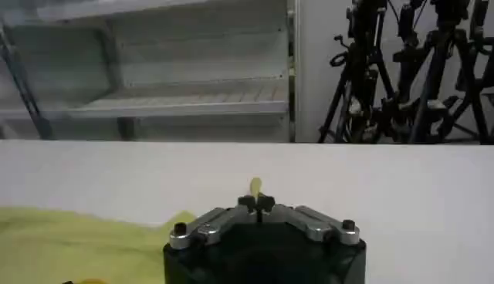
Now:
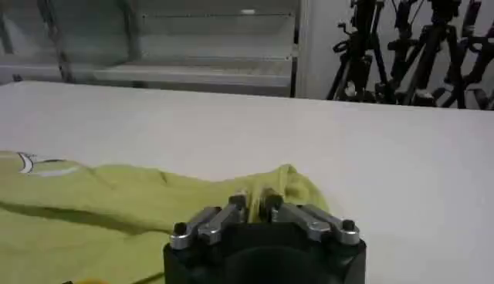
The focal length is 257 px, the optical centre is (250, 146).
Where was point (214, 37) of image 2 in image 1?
[199, 60]
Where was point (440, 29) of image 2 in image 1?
[448, 35]
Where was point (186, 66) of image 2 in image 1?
[171, 95]
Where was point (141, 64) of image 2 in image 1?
[122, 97]
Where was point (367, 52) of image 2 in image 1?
[371, 67]
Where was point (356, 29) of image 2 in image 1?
[353, 41]
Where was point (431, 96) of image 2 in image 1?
[442, 105]
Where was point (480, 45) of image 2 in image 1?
[490, 47]
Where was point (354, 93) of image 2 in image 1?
[360, 113]
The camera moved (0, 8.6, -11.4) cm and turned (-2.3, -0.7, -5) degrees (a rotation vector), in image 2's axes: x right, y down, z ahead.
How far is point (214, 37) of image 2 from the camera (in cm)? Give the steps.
In image 1: (199, 60)
Lens distortion: small
Without the rotation = (199, 60) rotated by (2.3, 0.7, 5) degrees = (210, 45)
Disparity in y = 45 - 37 = 8 px, too small to triangulate
Estimated depth: about 132.2 cm
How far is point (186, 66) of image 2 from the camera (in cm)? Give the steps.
In image 1: (171, 95)
Lens distortion: small
Without the rotation = (171, 95) rotated by (2.3, 0.7, 5) degrees = (179, 78)
Disparity in y = 78 - 66 = 12 px
Pixels from centre = 78 - 146 = -68 px
Depth = (focal length * move down - pixels from centre * move ahead) / disparity = (257 * 8.6 - (-68) * (-11.4)) / 12 = (2210.2 - 775.2) / 12 = 1435 / 12 = 119.6 cm
